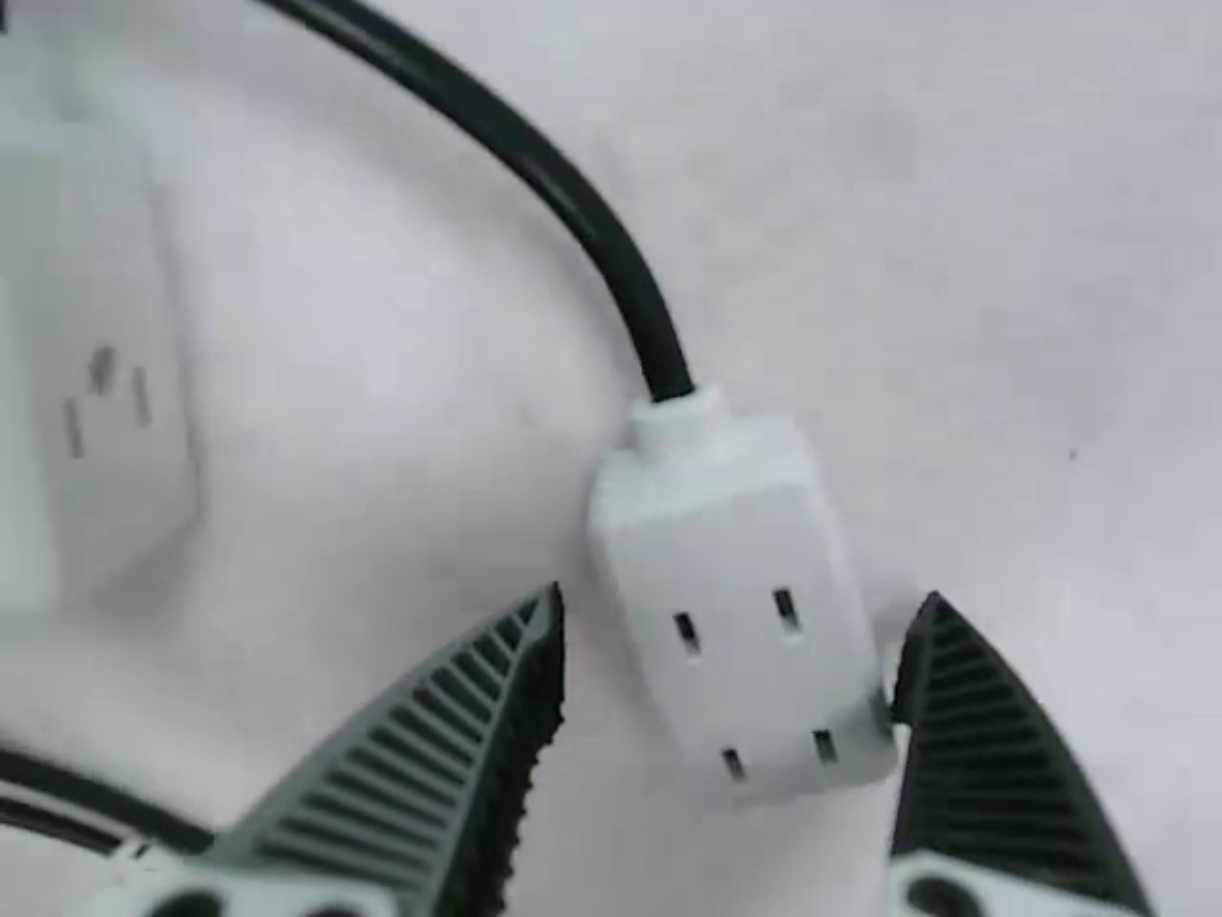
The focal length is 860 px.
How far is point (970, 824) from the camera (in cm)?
8.5
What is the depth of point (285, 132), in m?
0.107
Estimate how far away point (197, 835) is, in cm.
14.9
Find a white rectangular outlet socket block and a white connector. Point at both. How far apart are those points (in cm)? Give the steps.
White rectangular outlet socket block: pixel (96, 457), depth ≈ 9.9 cm
White connector: pixel (715, 533), depth ≈ 10.9 cm
Gap in the image plane ≈ 7.3 cm
Depth gap = 10.9 - 9.9 = 1.0 cm
Total distance = sqrt(gap in the image plane^2 + depth gap^2) = sqrt(7.3^2 + 1.0^2) = 7.4 cm
